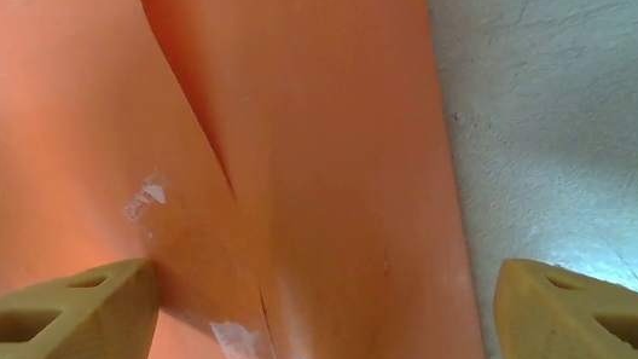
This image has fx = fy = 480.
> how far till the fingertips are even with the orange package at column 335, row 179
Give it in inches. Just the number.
0.5
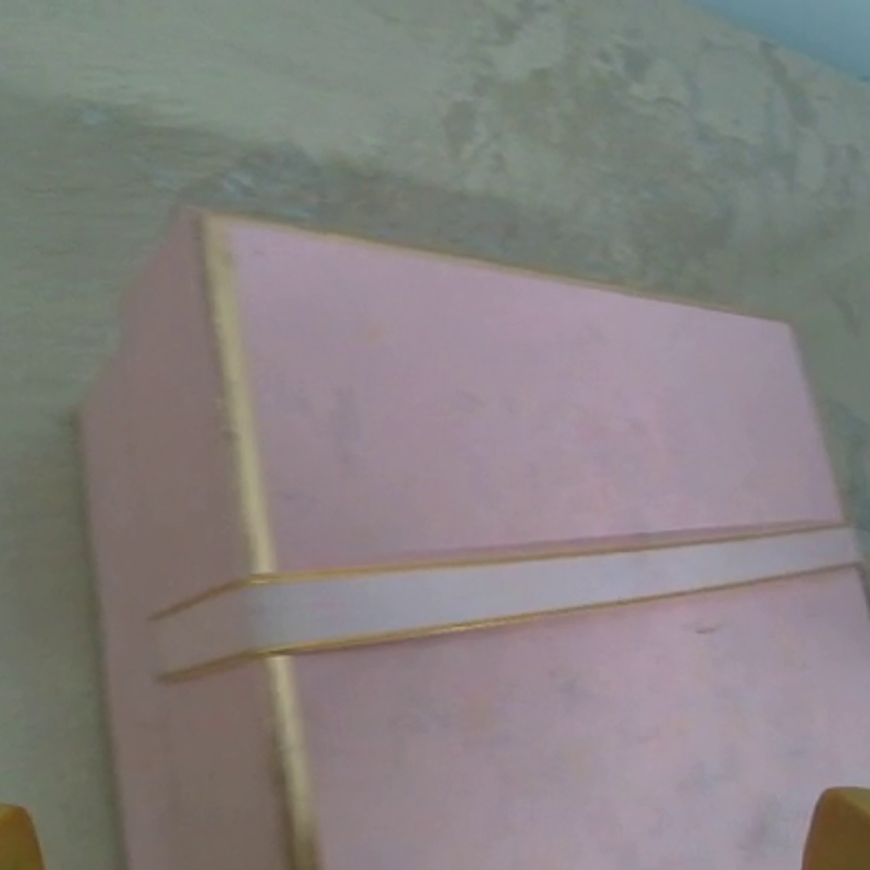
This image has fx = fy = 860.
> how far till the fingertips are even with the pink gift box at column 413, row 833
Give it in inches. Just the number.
0.4
